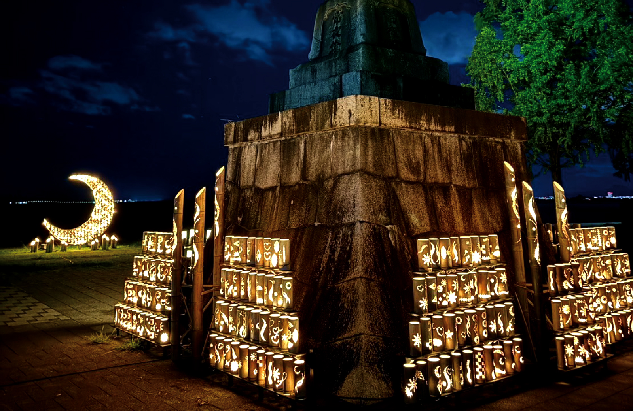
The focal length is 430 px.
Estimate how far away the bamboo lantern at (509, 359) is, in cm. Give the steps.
Opposite edges: (507, 340), (511, 374)
Actual size ≈ 35.4 cm
Size in pixels = √((511 − 507)² + (374 − 340)²) = 34 px
Depth = focal length × actual size ÷ size in pixels = 430 × 35.4 ÷ 34 = 447.7 cm
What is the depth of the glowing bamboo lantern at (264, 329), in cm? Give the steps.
Opposite edges: (264, 310), (264, 345)
Actual size ≈ 33.8 cm
Size in pixels = 345 − 310 = 35 px
Depth = focal length × actual size ÷ size in pixels = 430 × 33.8 ÷ 35 = 415.3 cm
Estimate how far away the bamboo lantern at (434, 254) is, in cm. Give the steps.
Opposite edges: (433, 238), (435, 268)
Actual size ≈ 29.9 cm
Size in pixels = √((435 − 433)² + (268 − 238)²) = 30 px
Depth = focal length × actual size ÷ size in pixels = 430 × 29.9 ÷ 30 = 428.6 cm
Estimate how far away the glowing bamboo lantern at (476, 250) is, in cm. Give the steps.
Opposite edges: (475, 235), (477, 266)
Actual size ≈ 33.0 cm
Size in pixels = √((477 − 475)² + (266 − 235)²) = 31 px
Depth = focal length × actual size ÷ size in pixels = 430 × 33.0 ÷ 31 = 457.7 cm
